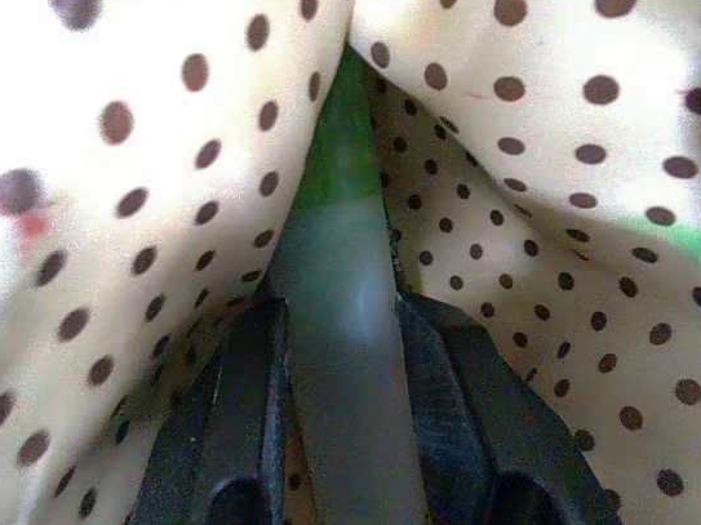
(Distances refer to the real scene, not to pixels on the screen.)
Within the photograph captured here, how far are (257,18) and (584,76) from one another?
43mm

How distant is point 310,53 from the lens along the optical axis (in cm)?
7.2

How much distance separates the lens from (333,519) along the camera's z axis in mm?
106

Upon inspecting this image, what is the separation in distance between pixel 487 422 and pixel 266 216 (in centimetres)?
4.4

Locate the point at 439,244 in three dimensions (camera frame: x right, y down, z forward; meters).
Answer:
(0.021, -0.004, 0.124)

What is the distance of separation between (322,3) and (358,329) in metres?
0.056

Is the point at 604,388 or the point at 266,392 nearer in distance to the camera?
the point at 266,392

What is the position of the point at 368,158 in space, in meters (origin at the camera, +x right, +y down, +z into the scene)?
(0.004, -0.021, 0.105)

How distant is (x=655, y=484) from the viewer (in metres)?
0.086

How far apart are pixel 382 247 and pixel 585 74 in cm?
4.6

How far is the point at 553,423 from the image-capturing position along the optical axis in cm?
6.7

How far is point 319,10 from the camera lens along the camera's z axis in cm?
7.0

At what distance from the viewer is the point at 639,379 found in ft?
0.303

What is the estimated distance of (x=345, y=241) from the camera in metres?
0.100

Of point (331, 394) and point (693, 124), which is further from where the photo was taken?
point (331, 394)

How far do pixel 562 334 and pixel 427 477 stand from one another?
4.4 centimetres

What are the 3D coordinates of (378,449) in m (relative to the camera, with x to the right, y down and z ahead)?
(0.005, 0.036, 0.099)

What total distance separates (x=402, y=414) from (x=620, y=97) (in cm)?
6.4

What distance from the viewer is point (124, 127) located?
0.056 meters

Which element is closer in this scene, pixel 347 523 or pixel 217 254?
pixel 217 254

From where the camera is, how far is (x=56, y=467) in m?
0.065
